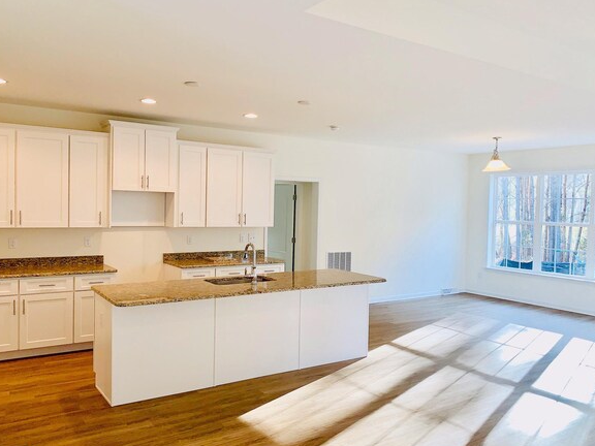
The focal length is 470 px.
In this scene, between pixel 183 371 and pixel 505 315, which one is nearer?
pixel 183 371

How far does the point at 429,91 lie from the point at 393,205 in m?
4.13

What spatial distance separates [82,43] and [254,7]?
1.32 metres

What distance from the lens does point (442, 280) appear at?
349 inches

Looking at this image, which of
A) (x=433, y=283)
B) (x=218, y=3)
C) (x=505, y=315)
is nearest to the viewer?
(x=218, y=3)

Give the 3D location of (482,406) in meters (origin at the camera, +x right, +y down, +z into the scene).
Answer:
(1.47, 1.46, 3.78)

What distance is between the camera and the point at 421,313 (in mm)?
7179

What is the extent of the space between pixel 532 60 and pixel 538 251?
539cm

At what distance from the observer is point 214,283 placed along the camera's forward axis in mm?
4367

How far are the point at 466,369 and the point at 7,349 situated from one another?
4.51m

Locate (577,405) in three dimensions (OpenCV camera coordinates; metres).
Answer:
(2.26, 1.47, 3.85)

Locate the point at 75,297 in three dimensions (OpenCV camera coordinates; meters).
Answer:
(-2.31, 0.78, 4.89)

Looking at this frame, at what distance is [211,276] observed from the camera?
224 inches

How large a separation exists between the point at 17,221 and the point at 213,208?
7.07 feet

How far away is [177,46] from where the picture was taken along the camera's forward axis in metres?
3.10

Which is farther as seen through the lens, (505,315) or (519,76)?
(505,315)

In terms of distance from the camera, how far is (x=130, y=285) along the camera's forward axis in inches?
159

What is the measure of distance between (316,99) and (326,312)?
6.84ft

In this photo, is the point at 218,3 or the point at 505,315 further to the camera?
the point at 505,315

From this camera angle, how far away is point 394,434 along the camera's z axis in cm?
328

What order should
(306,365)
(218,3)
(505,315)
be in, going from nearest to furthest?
(218,3), (306,365), (505,315)

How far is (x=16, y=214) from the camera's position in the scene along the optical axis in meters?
4.74

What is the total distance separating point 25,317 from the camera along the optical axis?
4638 millimetres
